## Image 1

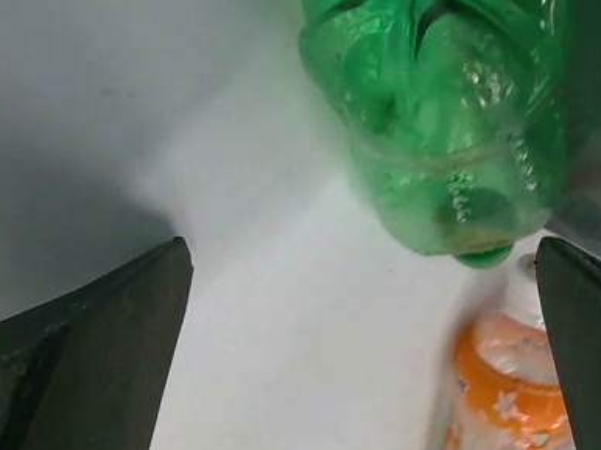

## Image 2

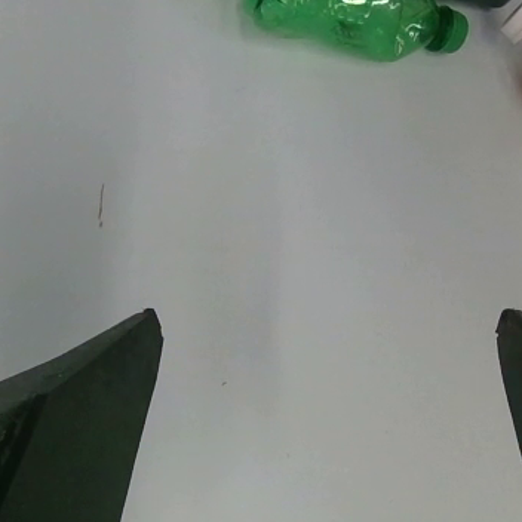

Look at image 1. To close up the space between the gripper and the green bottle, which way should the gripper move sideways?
right
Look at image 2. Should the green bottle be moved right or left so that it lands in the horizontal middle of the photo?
left
